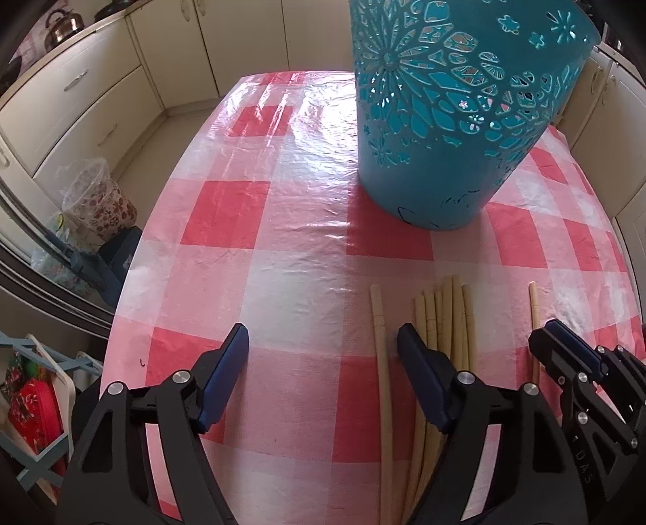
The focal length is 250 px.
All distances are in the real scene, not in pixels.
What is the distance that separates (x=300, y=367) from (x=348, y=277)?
5.5cm

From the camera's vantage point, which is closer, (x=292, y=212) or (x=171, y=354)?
(x=171, y=354)

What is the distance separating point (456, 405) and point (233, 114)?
0.919ft

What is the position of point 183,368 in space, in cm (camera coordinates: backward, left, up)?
(-11.1, 7.5, -5.7)

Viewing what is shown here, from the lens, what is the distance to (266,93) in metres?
0.229

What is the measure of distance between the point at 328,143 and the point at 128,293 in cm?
18.8

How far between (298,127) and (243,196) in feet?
0.292

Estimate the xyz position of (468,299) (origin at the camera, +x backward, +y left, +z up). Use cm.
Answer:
(-12.7, -8.7, -2.1)

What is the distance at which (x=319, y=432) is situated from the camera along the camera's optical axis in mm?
99

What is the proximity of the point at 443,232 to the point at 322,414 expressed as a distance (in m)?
0.130

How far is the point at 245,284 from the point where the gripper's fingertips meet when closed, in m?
0.048

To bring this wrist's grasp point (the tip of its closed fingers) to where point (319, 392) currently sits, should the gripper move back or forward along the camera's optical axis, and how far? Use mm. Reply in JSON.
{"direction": "back", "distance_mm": 22}

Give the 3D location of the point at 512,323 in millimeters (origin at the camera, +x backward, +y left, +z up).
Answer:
(-118, -120, -38)

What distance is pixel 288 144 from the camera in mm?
187

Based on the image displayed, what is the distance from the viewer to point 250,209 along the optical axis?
157mm

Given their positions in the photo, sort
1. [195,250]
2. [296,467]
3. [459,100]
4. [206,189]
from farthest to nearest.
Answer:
[206,189]
[195,250]
[296,467]
[459,100]

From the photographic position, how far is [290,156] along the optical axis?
0.590 feet

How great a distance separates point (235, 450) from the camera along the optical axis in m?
0.093

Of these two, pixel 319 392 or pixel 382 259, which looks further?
pixel 382 259

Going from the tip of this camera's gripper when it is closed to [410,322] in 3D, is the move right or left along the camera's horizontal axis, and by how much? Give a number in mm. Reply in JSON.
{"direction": "right", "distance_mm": 48}

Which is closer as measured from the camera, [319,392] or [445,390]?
[445,390]

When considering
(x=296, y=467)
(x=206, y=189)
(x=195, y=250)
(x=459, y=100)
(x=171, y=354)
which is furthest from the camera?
(x=206, y=189)

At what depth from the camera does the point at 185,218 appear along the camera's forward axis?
15.4 cm

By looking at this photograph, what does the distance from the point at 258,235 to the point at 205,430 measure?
0.114m

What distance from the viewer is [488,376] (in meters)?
0.106

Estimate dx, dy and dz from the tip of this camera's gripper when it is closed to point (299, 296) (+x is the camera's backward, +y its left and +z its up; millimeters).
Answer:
(-1, 11, 17)

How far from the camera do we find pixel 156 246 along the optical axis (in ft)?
0.472
